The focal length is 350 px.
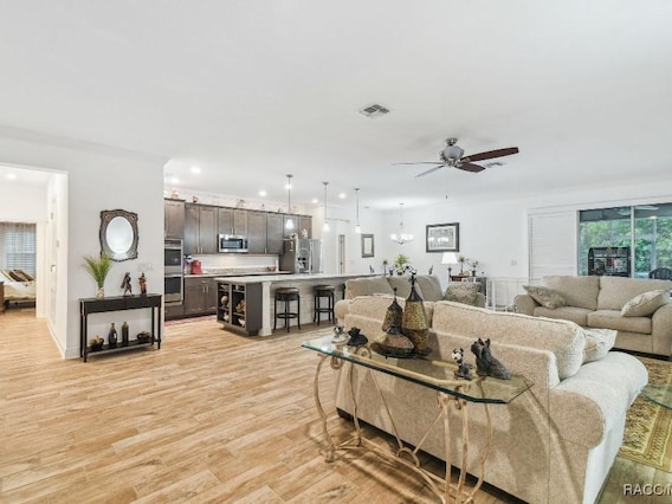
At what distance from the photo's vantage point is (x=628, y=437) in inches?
101

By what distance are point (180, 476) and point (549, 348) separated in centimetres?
222

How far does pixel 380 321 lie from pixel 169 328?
4936 millimetres

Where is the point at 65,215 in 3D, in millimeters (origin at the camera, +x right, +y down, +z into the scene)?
(-3466, -462, 4500)

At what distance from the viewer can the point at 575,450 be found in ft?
5.39

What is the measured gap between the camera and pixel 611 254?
23.7 feet

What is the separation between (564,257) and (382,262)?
4985 millimetres

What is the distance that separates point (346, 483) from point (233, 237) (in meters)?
6.85

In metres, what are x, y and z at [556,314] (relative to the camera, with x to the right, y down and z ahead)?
(3.33, 0.94, 5.40)

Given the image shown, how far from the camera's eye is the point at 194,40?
2382 millimetres

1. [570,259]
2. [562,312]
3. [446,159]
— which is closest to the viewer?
[446,159]

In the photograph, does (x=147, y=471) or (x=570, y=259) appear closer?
(x=147, y=471)

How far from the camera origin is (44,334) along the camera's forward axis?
19.0 ft

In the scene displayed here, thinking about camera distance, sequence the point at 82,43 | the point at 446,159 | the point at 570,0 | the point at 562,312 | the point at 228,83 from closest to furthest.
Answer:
the point at 570,0 < the point at 82,43 < the point at 228,83 < the point at 446,159 < the point at 562,312

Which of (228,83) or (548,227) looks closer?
(228,83)

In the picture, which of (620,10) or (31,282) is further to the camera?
(31,282)

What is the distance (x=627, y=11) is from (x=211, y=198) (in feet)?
24.8

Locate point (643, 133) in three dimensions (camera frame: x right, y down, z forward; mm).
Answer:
(3608, -1398, 4222)

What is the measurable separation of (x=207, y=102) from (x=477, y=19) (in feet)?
7.76

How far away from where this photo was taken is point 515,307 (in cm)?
588

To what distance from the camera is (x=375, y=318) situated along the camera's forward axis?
2.65 metres

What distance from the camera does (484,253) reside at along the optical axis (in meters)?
9.10

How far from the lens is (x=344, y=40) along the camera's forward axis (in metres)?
2.38
